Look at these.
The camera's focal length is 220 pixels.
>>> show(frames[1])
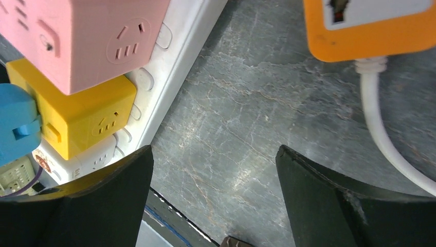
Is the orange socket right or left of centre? right
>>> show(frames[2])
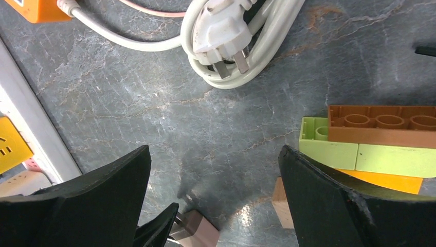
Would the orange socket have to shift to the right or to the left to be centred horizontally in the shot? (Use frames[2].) right
